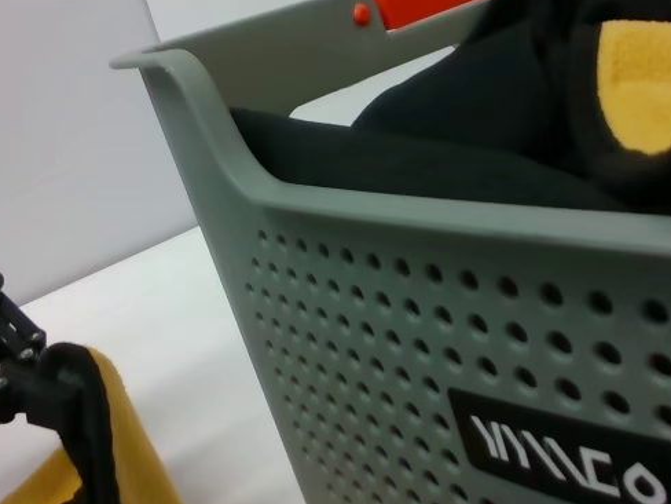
Tell me the distance from the camera to pixel (63, 109). In millimeters, please. Roughly is fine.
Answer:
That's 753 mm.
Pixel (106, 139) nearer to the lens than pixel (384, 302)? Answer yes or no.
Answer:
No.
Quick one: how much further out is pixel (15, 98) than pixel (574, 222) (millimeters)? Roughly is fine.
Answer:
Roughly 590 mm.
